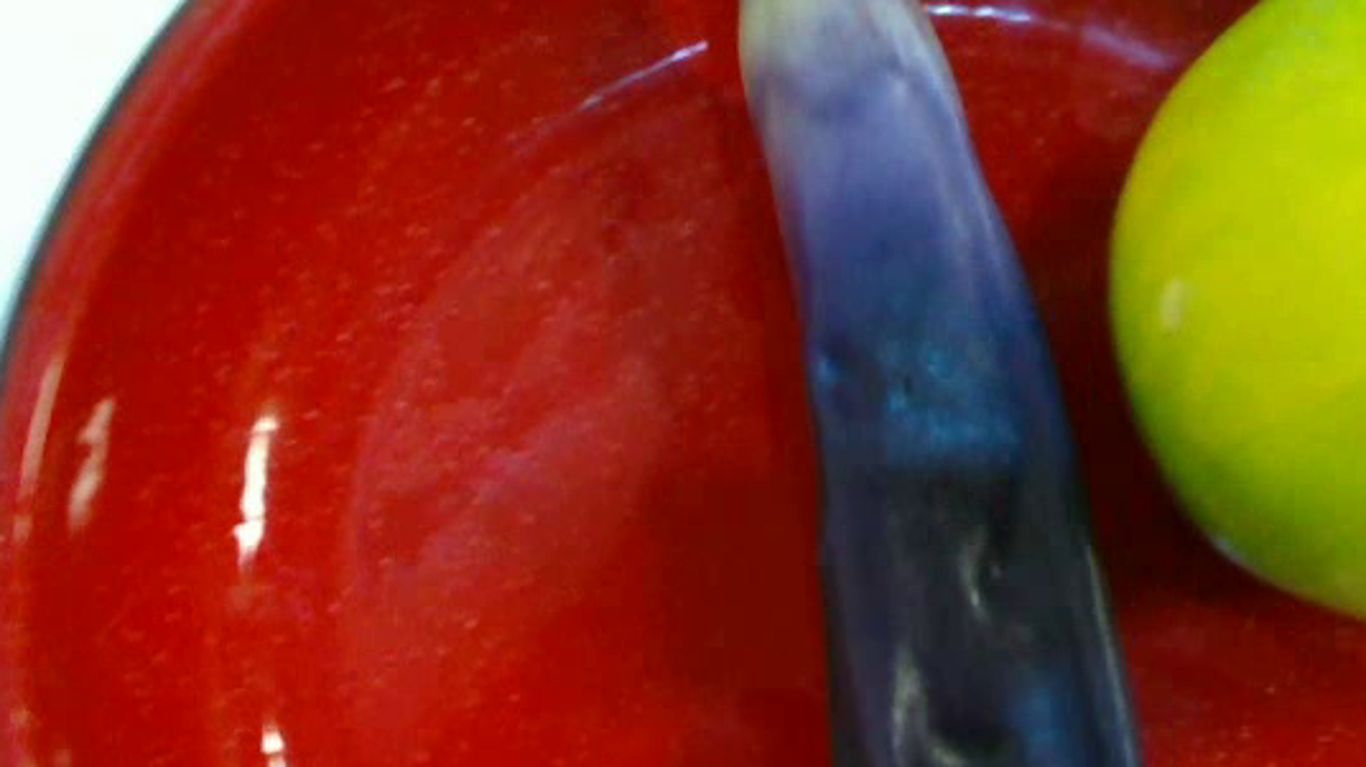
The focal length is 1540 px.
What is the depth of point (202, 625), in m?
0.215
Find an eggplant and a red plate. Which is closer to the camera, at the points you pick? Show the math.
Eggplant: pixel (982, 714), depth ≈ 16.8 cm
Red plate: pixel (398, 592), depth ≈ 22.2 cm
Depths: 16.8 < 22.2
Answer: eggplant
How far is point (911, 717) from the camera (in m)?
0.169
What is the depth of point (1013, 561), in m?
0.172
